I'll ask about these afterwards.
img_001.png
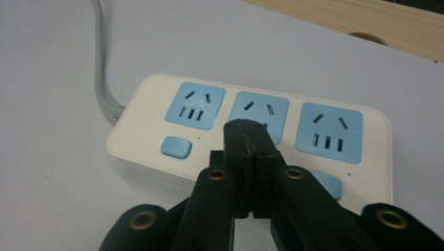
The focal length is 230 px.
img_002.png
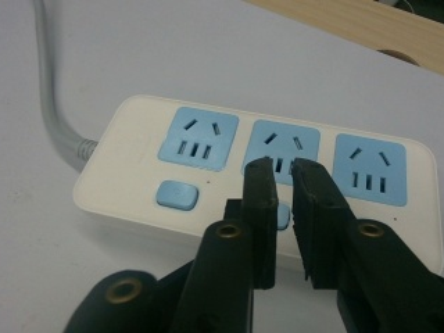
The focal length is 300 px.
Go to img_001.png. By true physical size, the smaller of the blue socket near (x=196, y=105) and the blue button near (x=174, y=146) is the blue button.
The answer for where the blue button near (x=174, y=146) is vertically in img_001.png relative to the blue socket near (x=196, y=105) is down.
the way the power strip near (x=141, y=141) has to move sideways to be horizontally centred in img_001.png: right.
